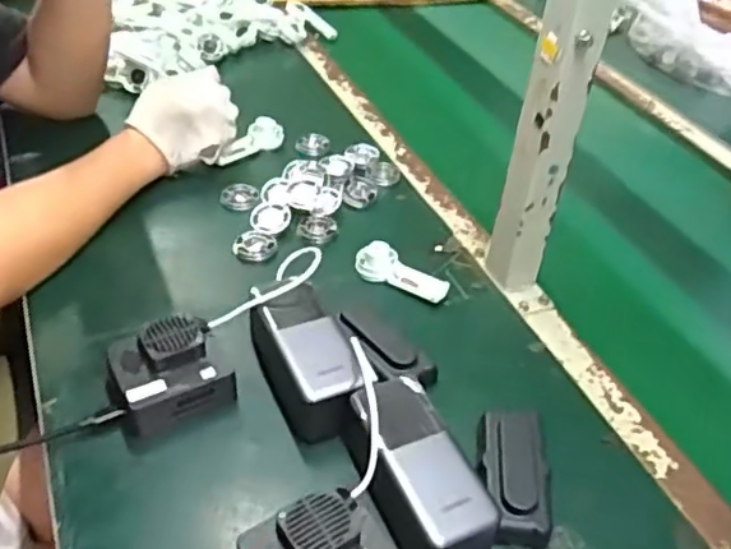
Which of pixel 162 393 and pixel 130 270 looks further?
pixel 130 270

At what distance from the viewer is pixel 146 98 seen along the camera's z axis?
78.2cm

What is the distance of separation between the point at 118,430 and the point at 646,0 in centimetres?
115.3

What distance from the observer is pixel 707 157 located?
95.7 centimetres

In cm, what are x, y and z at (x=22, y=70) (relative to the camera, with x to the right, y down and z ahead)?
(-36.2, -21.7, 80.0)

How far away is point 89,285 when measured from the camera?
65.8 cm

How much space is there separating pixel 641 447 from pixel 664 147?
0.600 metres

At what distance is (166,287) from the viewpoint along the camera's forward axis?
665mm

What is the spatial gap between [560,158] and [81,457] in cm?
43.6

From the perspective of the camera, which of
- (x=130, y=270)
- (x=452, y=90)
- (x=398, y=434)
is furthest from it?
(x=452, y=90)

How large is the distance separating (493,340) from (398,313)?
0.291ft

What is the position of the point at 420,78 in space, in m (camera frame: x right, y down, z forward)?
(0.088, -0.310, 1.128)

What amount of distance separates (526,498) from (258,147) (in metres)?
0.520

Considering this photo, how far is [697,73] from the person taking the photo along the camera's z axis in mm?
1124

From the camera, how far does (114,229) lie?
71.6 cm

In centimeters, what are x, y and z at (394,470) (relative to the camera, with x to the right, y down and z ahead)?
(2.0, 12.7, 47.0)

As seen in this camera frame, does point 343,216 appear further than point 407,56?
No

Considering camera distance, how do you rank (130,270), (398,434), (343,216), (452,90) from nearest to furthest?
(398,434)
(130,270)
(343,216)
(452,90)

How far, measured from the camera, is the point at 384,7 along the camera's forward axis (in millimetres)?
1255

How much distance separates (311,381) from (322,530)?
0.375ft

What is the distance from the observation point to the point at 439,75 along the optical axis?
112.7 centimetres

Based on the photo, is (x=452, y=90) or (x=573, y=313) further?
(x=452, y=90)

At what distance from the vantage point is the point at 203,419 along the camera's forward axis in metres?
0.556
